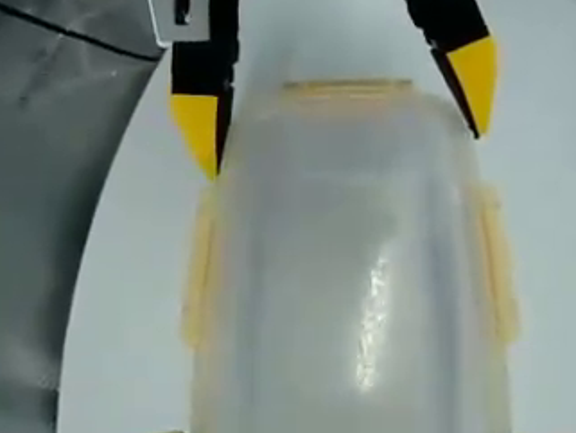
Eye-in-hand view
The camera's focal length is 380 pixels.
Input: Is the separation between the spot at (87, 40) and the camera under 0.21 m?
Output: No.
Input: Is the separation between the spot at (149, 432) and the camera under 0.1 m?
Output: No.
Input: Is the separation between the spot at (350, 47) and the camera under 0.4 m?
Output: Yes.
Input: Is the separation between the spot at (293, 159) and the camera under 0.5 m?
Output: Yes.
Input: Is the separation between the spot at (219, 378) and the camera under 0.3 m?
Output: Yes.
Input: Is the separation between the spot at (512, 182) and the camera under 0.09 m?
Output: No.
